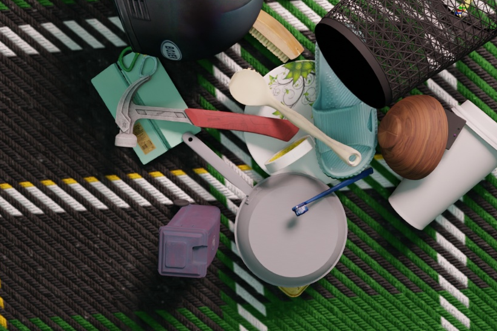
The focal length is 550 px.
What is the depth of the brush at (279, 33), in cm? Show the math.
Edges: (255, 20), (298, 57)
Physical size parallel to the image plane ~ 10.0 cm
Apparent size = sqrt((298 - 255)**2 + (57 - 20)**2) = 57 px
Distance = focal length * physical size / apparent size = 550 * 10.0 / 57 = 96.5 cm
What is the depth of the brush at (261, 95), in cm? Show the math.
Edges: (231, 76), (360, 161)
Physical size parallel to the image plane ~ 25.7 cm
Apparent size = sqrt((360 - 231)**2 + (161 - 76)**2) = 154 px
Distance = focal length * physical size / apparent size = 550 * 25.7 / 154 = 91.8 cm
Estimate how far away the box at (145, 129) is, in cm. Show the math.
Edges: (122, 52), (178, 144)
Physical size parallel to the image plane ~ 19.5 cm
Apparent size = sqrt((178 - 122)**2 + (144 - 52)**2) = 108 px
Distance = focal length * physical size / apparent size = 550 * 19.5 / 108 = 99.3 cm
